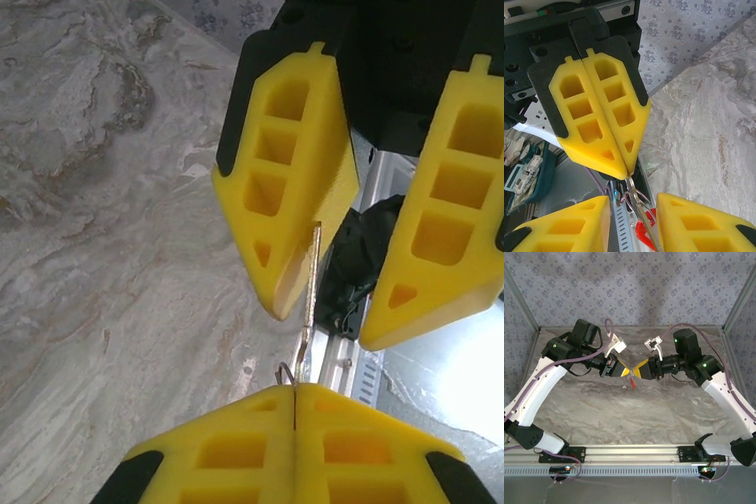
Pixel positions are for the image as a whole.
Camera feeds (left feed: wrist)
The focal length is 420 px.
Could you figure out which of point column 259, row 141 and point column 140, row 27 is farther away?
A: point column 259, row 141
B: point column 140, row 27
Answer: B
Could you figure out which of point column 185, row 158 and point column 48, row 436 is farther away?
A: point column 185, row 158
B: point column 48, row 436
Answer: A
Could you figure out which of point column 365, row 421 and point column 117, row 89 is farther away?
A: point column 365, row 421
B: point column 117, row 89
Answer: B
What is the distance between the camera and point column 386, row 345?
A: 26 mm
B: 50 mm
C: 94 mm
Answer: C
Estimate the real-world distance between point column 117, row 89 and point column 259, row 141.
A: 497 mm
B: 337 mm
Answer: A
